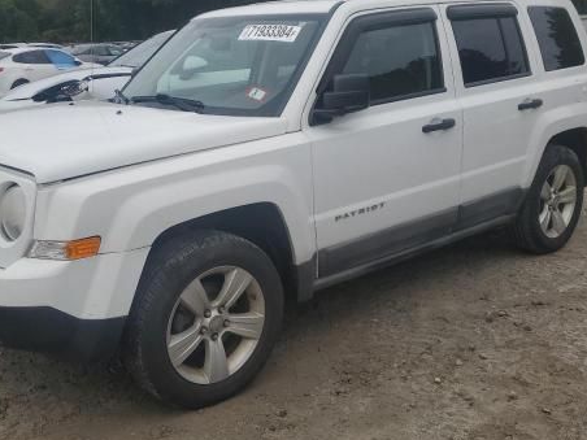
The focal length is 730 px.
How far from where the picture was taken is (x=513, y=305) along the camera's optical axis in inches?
180

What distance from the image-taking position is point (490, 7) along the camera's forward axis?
185 inches

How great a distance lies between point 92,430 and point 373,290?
2177mm

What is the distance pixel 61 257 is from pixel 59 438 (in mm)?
888

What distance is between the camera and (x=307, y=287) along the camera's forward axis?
3692mm

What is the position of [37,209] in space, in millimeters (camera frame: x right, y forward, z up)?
(-1025, 2868, 40)

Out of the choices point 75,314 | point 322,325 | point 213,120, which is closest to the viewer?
point 75,314

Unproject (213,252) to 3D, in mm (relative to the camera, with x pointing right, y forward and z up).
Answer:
(-352, 3213, -143)

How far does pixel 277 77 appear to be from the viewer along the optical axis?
3.75 meters

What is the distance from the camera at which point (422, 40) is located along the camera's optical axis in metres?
4.25

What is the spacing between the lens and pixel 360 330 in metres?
4.26

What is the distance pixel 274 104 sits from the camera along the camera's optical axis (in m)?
3.62

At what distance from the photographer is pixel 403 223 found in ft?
13.5

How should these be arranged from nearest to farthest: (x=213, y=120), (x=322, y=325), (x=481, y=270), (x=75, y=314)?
(x=75, y=314) < (x=213, y=120) < (x=322, y=325) < (x=481, y=270)

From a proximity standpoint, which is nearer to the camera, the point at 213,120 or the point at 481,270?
the point at 213,120

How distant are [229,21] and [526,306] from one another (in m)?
2.49

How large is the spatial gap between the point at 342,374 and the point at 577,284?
1.99 metres

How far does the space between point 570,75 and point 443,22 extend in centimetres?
141

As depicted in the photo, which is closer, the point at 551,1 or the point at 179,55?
the point at 179,55

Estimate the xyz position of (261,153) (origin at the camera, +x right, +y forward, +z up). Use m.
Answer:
(-0.15, 3.40, 0.31)

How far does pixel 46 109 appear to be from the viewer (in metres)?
4.16

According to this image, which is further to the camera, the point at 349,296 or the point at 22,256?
the point at 349,296

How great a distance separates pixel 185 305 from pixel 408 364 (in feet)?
4.19
